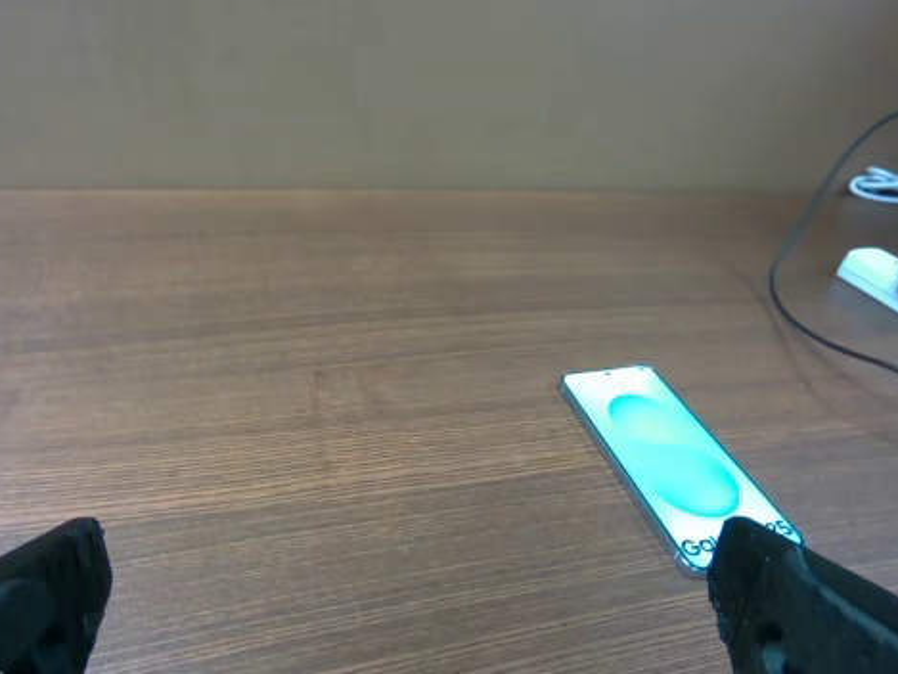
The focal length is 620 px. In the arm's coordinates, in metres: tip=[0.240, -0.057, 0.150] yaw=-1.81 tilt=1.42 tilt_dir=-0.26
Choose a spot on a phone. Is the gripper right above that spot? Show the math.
Phone: at (692, 489)
Spot straight below the gripper: below the picture
Gap right in the picture ≈ 0.167 m
Gap up in the picture ≈ 0.164 m
Picture right, in the arm's axes = (cos(yaw), sin(yaw)) = (cos(-1.81), sin(-1.81)) = (-0.237, -0.972)
Picture up, in the arm's axes = (-sin(yaw), cos(yaw)) = (0.972, -0.237)
Move = gap right × picture right + gap up × picture up = 0.167 × (-0.237, -0.972) + 0.164 × (0.972, -0.237) = (0.120, -0.201) m
Goal = tip + move = (0.240, -0.057) + (0.120, -0.201) = (0.360, -0.258) m
Distance to move = √(0.120² + (-0.201)²) = 0.234 m
Lined up (within 0.02 m)? 0.234 ≥ 0.02, so no
